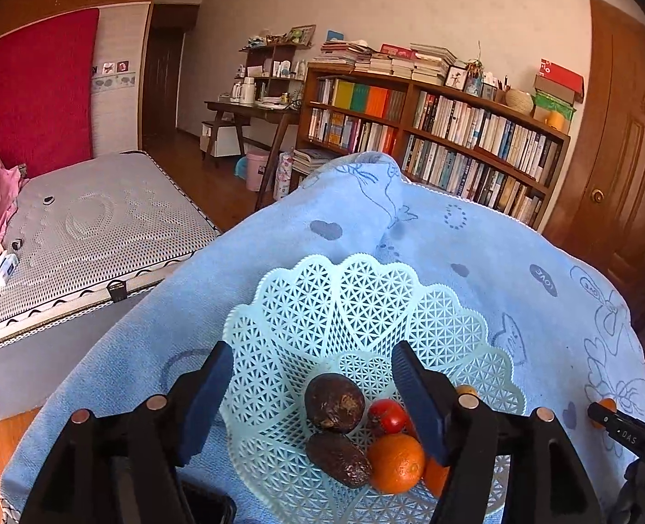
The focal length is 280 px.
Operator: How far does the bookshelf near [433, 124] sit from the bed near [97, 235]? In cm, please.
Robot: approximately 161.2 cm
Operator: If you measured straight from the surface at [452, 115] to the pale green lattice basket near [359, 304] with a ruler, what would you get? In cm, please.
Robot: approximately 136.4 cm
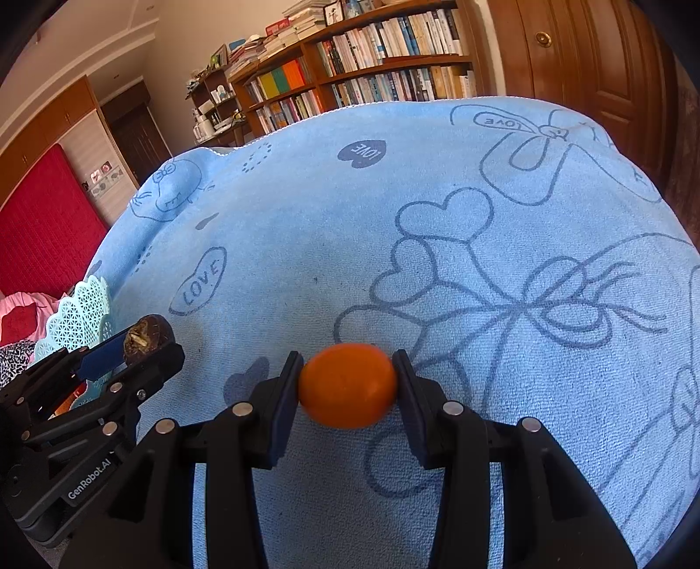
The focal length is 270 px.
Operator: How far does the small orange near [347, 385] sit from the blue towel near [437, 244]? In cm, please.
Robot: approximately 11.2 cm
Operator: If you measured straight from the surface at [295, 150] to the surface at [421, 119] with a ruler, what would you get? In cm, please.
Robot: approximately 19.2 cm
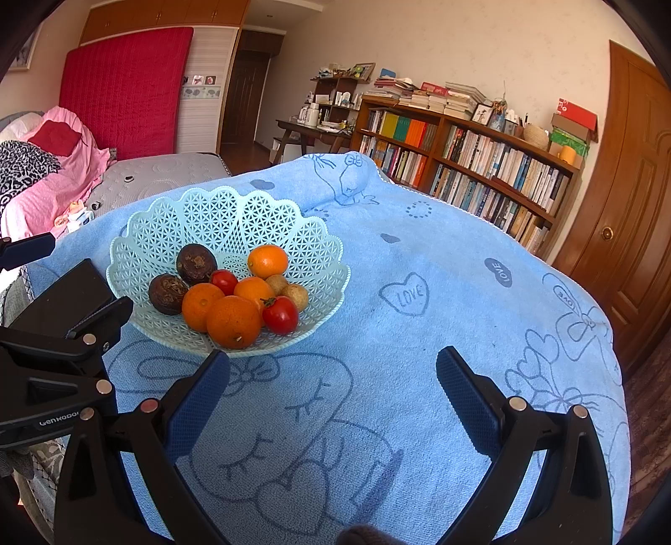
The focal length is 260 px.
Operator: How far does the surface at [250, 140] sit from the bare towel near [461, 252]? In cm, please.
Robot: approximately 544.2 cm
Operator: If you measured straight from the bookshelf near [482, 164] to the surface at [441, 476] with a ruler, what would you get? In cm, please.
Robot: approximately 142.9 cm
